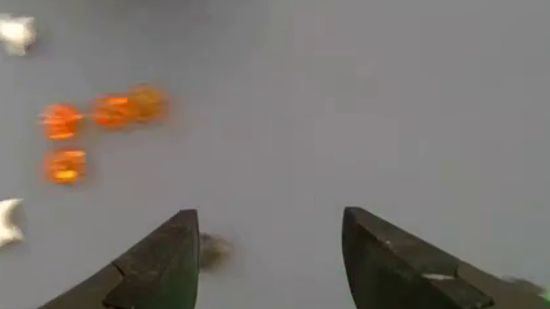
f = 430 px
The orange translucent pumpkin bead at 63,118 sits 8 in from the gripper's fingertips.
